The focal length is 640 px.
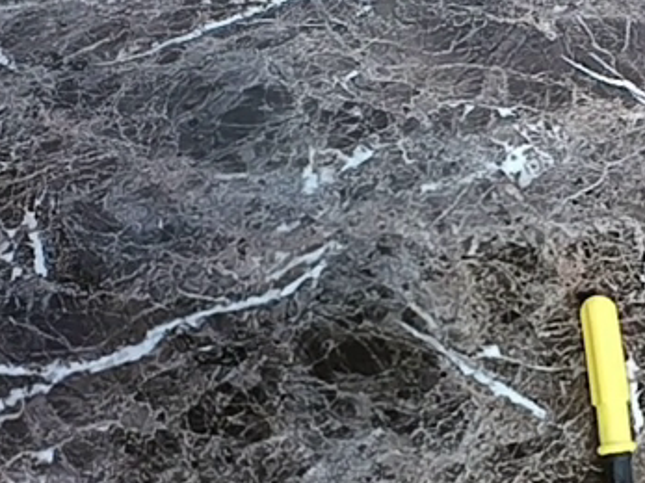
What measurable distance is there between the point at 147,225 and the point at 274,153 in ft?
0.252

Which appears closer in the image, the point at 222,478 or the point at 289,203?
the point at 222,478

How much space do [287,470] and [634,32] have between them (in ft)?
1.213

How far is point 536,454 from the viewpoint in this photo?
0.283 meters

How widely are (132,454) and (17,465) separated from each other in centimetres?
5.9

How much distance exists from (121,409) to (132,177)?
12.1 cm

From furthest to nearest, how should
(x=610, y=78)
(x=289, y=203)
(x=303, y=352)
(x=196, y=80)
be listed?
(x=610, y=78)
(x=196, y=80)
(x=289, y=203)
(x=303, y=352)

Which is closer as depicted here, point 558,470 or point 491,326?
point 558,470

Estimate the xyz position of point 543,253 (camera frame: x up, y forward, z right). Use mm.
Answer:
(-6, 326, 118)

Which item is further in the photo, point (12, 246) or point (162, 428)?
point (12, 246)

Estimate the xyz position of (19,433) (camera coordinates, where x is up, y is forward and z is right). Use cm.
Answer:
(-8.9, 27.3, -14.7)

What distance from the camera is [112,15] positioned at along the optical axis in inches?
14.70

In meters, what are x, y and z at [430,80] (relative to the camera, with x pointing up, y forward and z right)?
(0.095, 0.366, 0.063)

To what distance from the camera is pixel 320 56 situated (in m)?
0.368

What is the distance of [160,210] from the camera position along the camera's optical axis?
32.2 cm

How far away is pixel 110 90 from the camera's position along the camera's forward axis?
351mm

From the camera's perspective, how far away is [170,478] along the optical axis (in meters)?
0.271

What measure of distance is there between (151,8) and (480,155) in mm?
223

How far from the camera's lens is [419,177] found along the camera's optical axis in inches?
13.36

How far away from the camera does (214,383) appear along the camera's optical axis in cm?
29.0

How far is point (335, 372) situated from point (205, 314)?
68mm

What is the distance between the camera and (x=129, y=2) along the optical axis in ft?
1.240

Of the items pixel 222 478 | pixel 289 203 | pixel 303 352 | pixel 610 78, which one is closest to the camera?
pixel 222 478
